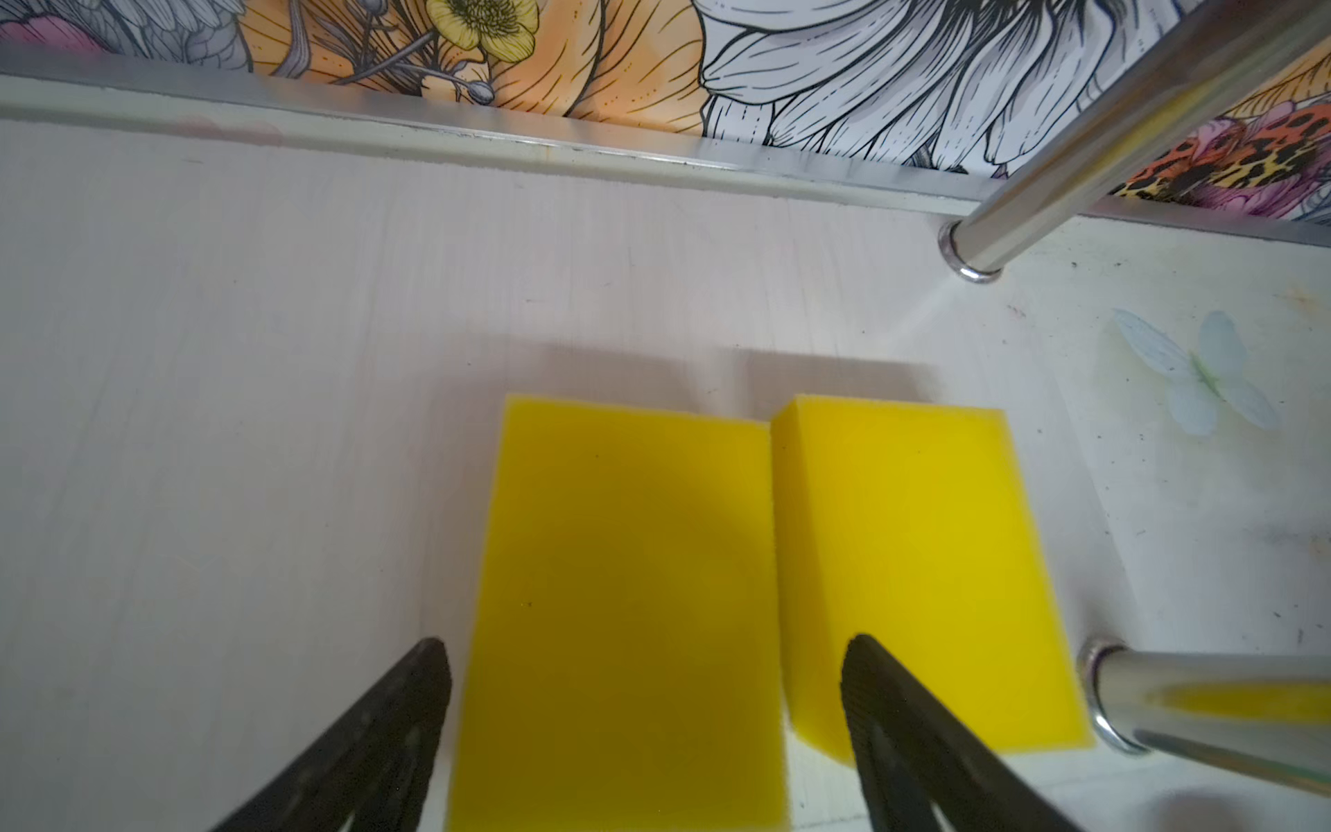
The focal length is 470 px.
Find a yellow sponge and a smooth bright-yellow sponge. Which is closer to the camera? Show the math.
Yellow sponge: pixel (908, 547), depth ≈ 12.7 cm
Smooth bright-yellow sponge: pixel (621, 700), depth ≈ 9.9 cm
Comparison: 9.9 < 12.7
Closer: smooth bright-yellow sponge
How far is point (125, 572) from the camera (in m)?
0.114
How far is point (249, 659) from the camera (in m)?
0.113
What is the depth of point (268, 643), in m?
0.115
